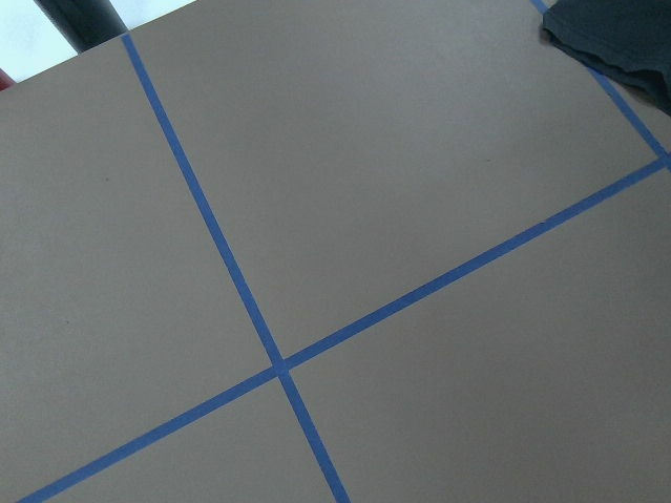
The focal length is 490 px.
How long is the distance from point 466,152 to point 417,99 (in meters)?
0.07

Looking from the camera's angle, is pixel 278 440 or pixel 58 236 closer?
pixel 278 440

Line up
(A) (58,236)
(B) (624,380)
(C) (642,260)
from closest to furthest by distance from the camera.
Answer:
(B) (624,380) < (C) (642,260) < (A) (58,236)

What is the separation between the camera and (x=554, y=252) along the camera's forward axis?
17.14 inches

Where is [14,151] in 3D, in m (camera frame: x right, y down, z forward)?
(-0.331, -0.103, 0.503)

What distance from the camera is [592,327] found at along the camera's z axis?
1.360 ft

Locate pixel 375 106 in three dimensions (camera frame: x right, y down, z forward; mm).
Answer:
(40, -145, 490)

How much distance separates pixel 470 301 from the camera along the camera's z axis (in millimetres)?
428

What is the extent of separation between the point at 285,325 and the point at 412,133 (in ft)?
0.73

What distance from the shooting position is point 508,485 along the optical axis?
38.4 centimetres

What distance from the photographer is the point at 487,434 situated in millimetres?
396

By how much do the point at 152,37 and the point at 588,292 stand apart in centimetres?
50.9

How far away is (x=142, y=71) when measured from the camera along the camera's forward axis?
0.52m

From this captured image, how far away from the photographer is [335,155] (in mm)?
477

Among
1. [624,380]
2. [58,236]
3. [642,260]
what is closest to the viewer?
[624,380]

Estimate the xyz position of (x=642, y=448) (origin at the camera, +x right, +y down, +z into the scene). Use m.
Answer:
(0.244, 0.157, 0.385)

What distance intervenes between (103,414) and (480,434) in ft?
1.05

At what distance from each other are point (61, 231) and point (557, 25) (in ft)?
1.76

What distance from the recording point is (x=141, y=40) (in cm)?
53.2

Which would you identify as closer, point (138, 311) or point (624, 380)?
point (624, 380)

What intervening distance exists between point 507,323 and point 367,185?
17.8 cm

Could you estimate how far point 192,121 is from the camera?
499 millimetres

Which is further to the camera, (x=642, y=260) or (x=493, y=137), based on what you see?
(x=493, y=137)
